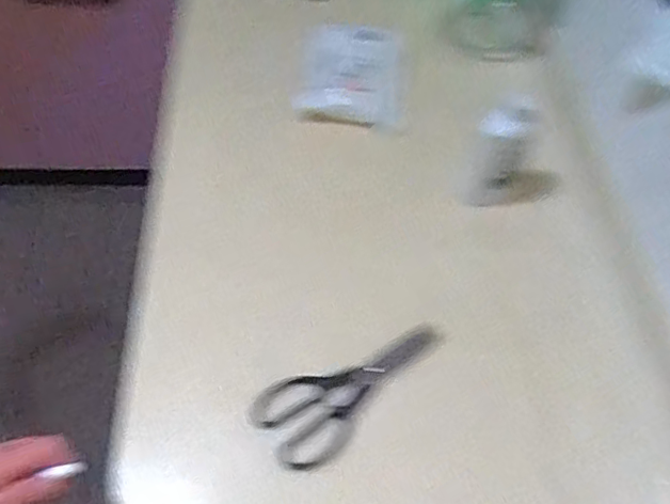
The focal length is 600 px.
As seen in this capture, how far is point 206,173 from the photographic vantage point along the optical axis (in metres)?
0.746

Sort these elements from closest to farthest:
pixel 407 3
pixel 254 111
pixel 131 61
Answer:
pixel 254 111 → pixel 407 3 → pixel 131 61

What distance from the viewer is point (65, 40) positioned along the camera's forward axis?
129.9cm

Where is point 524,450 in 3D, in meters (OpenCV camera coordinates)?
(0.182, 0.190, 0.575)

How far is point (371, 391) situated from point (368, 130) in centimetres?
34.2

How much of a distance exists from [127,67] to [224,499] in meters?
1.121

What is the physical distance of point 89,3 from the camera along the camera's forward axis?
46.94 inches

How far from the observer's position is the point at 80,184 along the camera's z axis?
1677 millimetres

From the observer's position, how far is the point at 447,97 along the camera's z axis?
2.436ft

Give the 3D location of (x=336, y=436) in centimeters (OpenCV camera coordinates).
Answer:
(0.1, 17.1, 55.6)

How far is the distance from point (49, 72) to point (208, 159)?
2.888 ft

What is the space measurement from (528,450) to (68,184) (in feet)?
4.858

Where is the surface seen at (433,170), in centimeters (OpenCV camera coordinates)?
(11.9, -9.8, 72.2)

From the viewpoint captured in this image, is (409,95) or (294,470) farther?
(409,95)

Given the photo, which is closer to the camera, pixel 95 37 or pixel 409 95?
pixel 409 95

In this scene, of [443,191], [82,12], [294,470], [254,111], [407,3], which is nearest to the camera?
[294,470]

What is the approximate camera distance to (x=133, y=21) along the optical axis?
1.239 metres

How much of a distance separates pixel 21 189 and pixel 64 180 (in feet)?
0.360

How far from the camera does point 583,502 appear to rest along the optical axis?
0.557 metres

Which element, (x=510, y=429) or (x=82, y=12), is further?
(x=82, y=12)

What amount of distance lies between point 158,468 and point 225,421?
0.232ft

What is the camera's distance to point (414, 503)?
1.829 feet

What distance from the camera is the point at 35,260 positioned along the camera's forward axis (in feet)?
5.239
